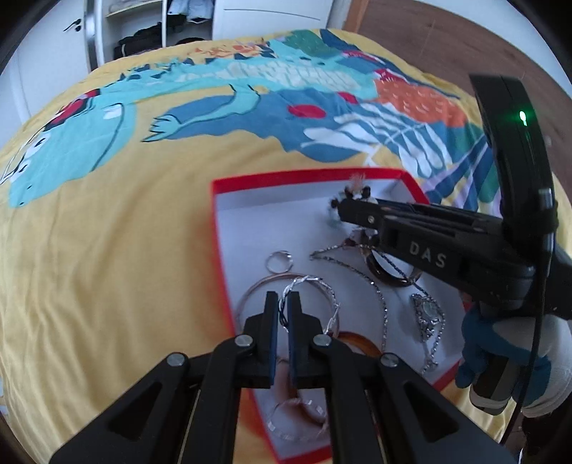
The spot at (158, 272): more than 0.33 m from the lens or not?
A. No
B. Yes
Answer: A. No
Find out if the spot at (336, 175) is farther than 0.1 m from the camera
A. No
B. Yes
Answer: B. Yes
how about the watch located at (427, 314), is it farther than 0.09 m from the camera
A. No
B. Yes
Answer: B. Yes
Could you check if the yellow bedspread located at (107, 250) is closer to the camera than 0.06 m?
A. No
B. Yes
Answer: A. No
Taking depth into account, what's the distance between the yellow bedspread located at (107, 250) and the watch located at (427, 314)?
A. 0.285 m
B. 0.082 m
C. 0.153 m
Answer: A. 0.285 m
